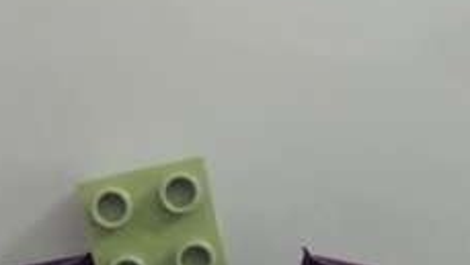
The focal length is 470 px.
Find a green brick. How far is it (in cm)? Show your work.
Pixel: (154, 229)
Edge pixels: (89, 244), (216, 217)
Apparent span = √((216 − 89)² + (244 − 217)²) = 130 px
True span ≈ 3.2 cm
Distance = focal length × true span / apparent span = 470 × 3.2 / 130 = 11.6 cm
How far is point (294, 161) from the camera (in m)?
0.131
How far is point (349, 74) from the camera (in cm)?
13.4
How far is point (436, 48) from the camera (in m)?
0.138
